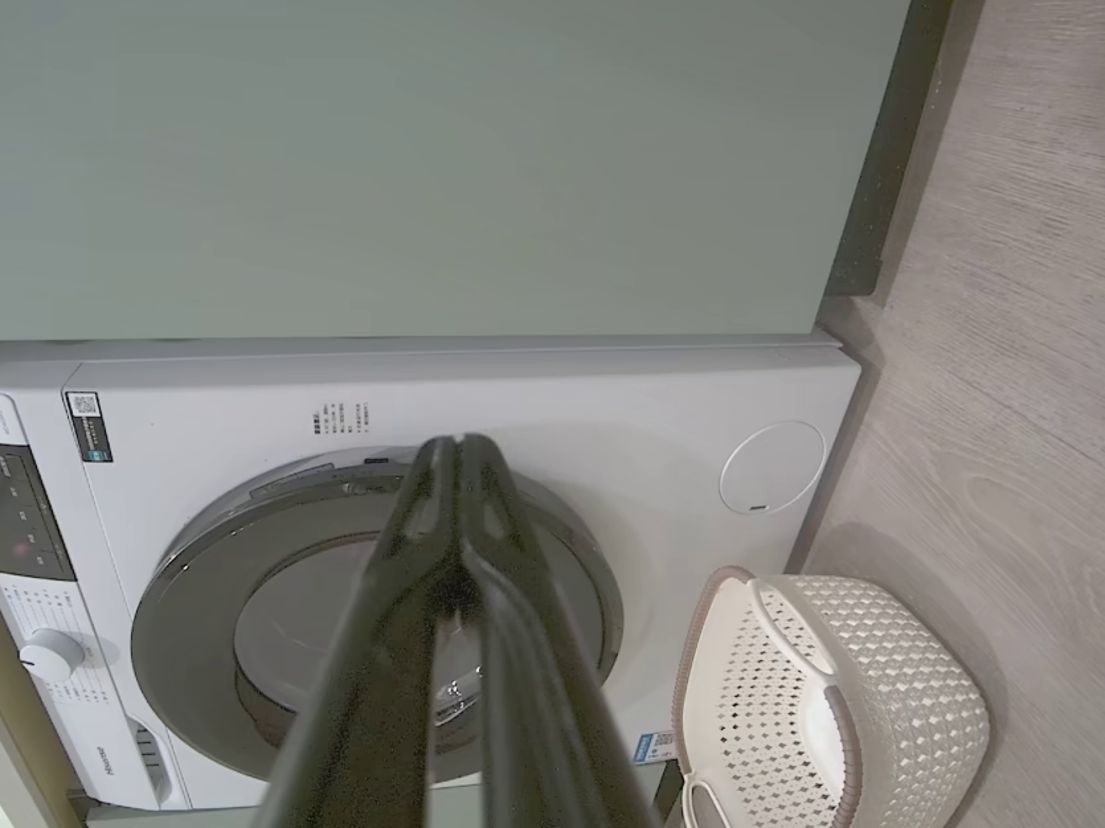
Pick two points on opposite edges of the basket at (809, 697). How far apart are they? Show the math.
Real size ≈ 31.3 cm
Endpoints: (675, 697), (981, 697)
Size in pixels = 981 − 675 = 306 px
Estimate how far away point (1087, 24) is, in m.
0.432
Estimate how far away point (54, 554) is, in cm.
60.6
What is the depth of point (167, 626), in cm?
61.4
